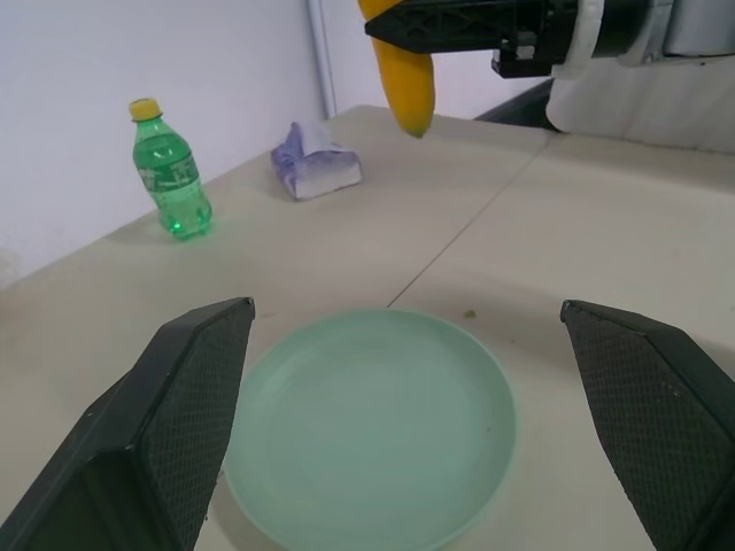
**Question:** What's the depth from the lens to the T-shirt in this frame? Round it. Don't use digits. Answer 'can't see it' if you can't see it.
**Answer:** can't see it

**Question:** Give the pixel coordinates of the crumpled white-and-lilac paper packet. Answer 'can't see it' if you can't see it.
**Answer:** column 312, row 167

